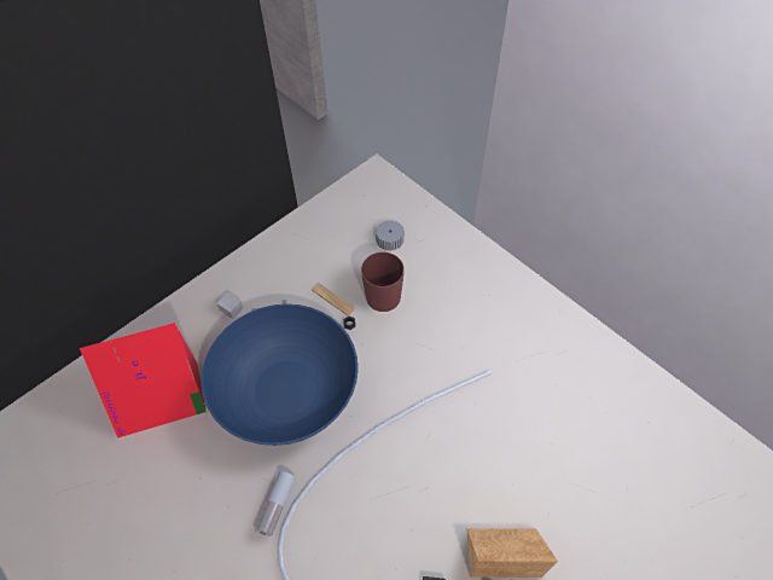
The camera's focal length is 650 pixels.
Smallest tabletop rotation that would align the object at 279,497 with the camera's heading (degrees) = 19
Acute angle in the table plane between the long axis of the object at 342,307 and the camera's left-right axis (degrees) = 39
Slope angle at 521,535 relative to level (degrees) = 59
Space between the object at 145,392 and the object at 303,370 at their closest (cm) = 1.6
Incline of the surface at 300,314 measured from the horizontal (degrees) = 66
